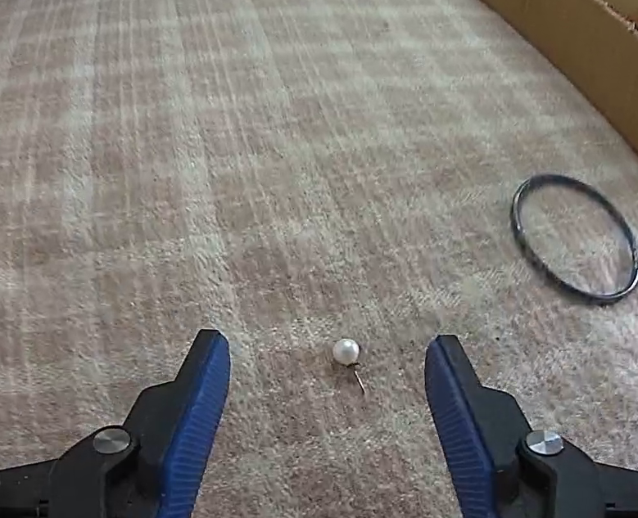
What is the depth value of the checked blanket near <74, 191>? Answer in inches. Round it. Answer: Maybe 7 in.
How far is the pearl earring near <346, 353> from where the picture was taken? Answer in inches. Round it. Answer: Around 6 in.
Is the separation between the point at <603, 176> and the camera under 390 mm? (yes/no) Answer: yes
